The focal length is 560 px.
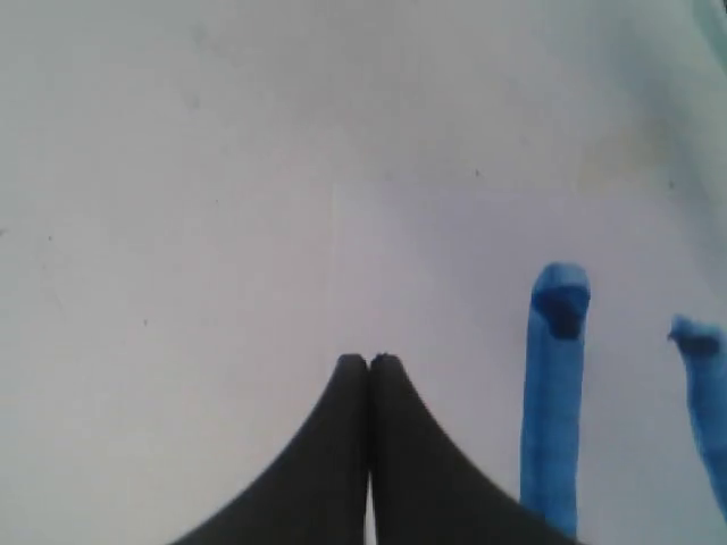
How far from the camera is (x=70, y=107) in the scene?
0.697 ft

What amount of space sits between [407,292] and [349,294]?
0.023m

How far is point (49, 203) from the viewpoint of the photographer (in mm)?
206

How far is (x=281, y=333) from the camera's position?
8.33 inches

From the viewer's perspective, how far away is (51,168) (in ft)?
0.683

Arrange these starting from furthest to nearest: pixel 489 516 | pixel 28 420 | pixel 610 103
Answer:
1. pixel 610 103
2. pixel 28 420
3. pixel 489 516

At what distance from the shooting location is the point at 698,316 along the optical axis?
237 mm

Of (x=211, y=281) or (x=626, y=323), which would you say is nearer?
(x=211, y=281)

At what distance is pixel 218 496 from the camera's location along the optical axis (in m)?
0.200

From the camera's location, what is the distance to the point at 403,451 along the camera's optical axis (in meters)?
0.080

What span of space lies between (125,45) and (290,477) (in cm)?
20.0

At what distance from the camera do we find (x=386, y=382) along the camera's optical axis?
10.1 cm

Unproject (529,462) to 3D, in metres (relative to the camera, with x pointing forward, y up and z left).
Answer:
(0.219, -0.084, -0.065)

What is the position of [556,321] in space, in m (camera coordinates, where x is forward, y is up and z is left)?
(0.227, -0.030, -0.079)

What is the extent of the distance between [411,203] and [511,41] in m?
0.087

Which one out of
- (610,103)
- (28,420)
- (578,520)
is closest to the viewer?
(28,420)

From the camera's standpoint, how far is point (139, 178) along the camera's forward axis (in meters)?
0.212

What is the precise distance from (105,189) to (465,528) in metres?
0.190

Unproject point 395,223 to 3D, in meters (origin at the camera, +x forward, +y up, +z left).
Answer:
(0.224, 0.010, -0.014)

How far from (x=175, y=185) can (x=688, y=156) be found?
218mm

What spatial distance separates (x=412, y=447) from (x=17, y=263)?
0.179 metres

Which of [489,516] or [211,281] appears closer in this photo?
[489,516]
